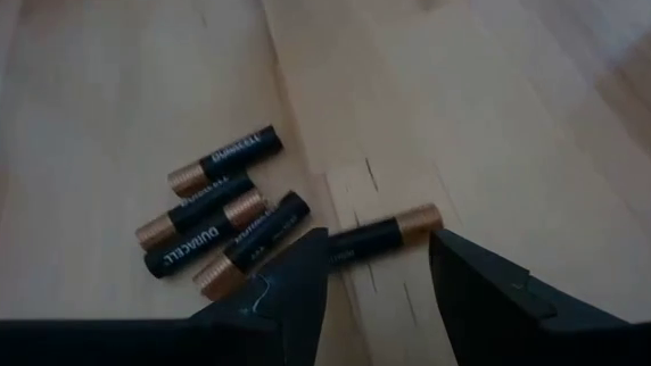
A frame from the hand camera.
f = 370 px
Input: Estimate the sideways and vertical offset of the battery at (258,144) from the gripper's line of sight.
Output: Correction is 1.6 in left and 0.8 in up.
Input: After going 0.8 in forward, am I still short of the battery at (258,144)?
Output: yes
